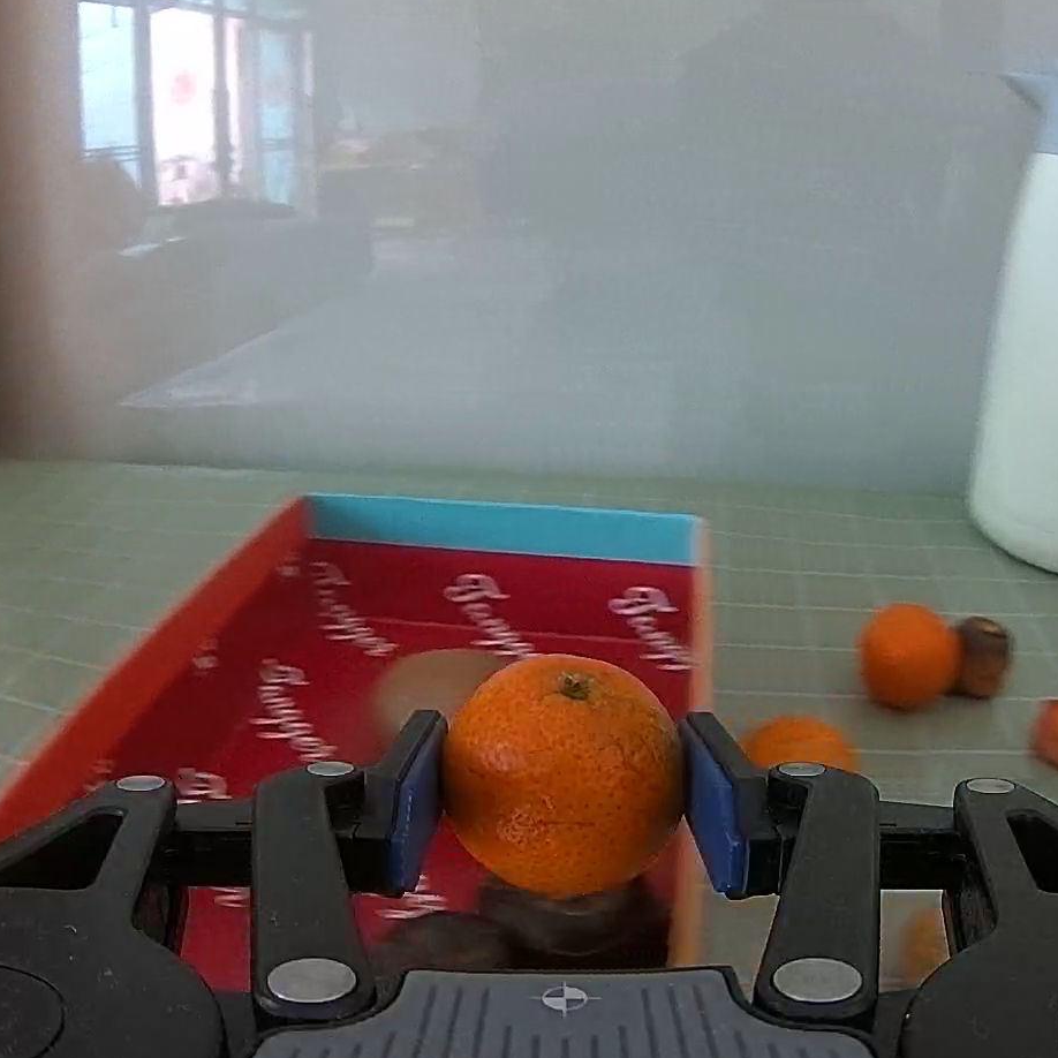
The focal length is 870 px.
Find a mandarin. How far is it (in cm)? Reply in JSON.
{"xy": [562, 755], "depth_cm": 11.9}
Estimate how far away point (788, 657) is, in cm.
33.7
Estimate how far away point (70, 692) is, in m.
0.304
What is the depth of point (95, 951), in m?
0.058
